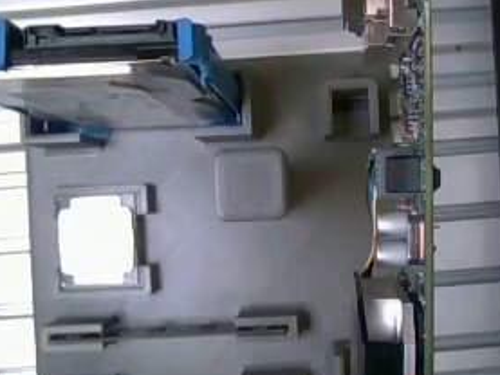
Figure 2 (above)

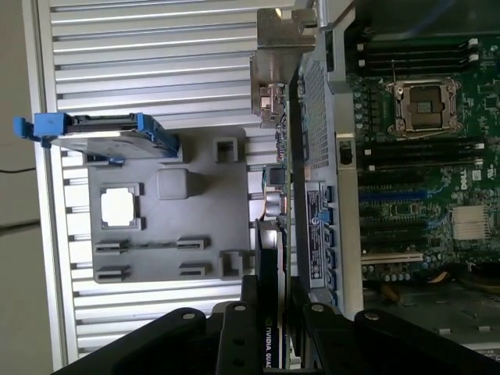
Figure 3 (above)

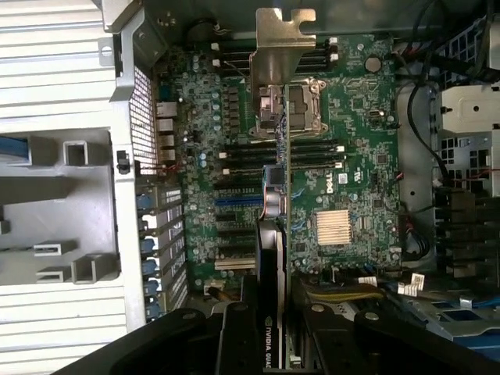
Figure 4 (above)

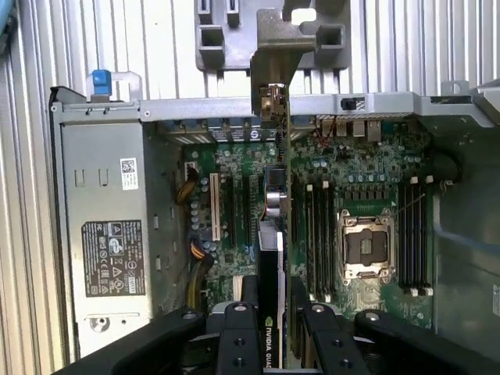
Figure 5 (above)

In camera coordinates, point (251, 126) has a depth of 29.0 centimetres.
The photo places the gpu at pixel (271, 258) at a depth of 13.9 centimetres.
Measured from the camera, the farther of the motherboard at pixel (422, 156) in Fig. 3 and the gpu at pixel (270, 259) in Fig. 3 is the motherboard.
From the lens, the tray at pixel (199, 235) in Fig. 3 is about 42.4 centimetres away.
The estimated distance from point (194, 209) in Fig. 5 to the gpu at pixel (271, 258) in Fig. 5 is 27.0 centimetres.
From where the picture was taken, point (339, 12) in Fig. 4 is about 34.4 centimetres away.
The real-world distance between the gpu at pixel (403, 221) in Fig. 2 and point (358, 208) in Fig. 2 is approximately 26.4 centimetres.
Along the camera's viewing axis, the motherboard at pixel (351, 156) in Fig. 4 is 40.2 centimetres out.
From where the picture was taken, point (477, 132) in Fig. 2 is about 41.6 centimetres away.
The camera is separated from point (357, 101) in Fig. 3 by 40.3 centimetres.
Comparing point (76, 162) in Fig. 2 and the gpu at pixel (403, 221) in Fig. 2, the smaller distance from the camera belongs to the gpu at pixel (403, 221) in Fig. 2.
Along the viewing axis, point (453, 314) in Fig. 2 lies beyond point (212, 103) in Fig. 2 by 6.0 centimetres.
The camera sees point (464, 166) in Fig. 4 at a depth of 36.9 centimetres.
